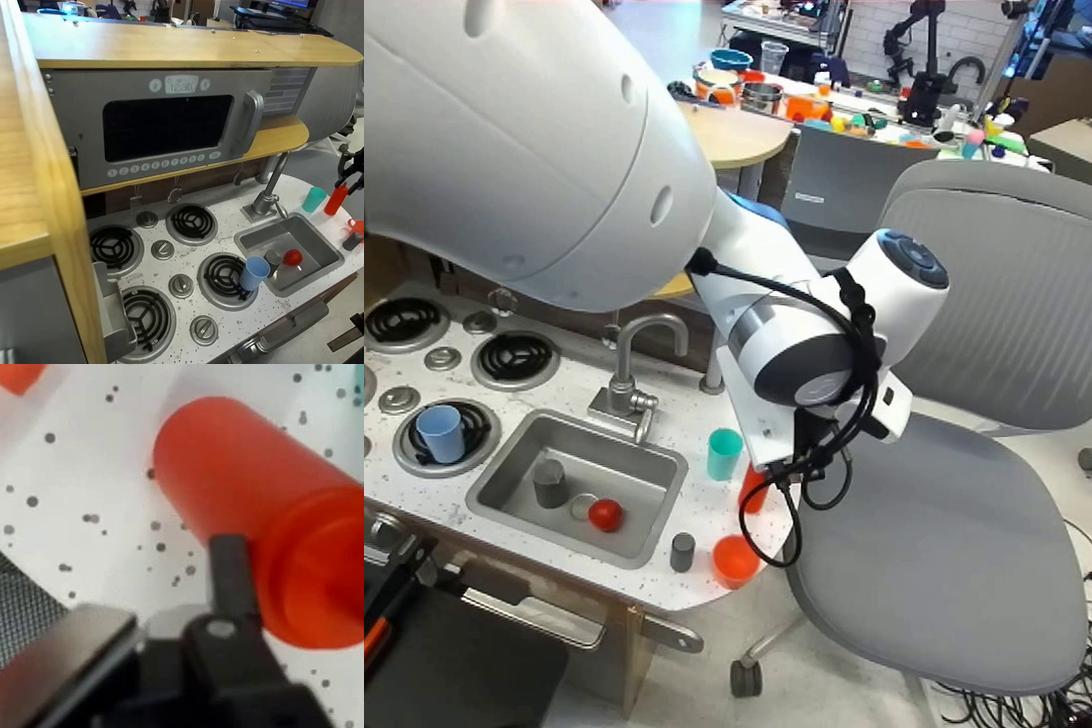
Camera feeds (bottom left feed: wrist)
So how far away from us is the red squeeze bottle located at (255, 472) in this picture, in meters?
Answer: roughly 0.181 meters
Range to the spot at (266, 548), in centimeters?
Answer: roughly 16.1 centimeters
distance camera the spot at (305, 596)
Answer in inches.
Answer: roughly 6.4 inches
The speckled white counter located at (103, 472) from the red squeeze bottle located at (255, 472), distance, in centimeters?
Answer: roughly 7.3 centimeters
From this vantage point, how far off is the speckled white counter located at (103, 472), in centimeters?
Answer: roughly 24.3 centimeters
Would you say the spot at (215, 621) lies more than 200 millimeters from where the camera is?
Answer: no
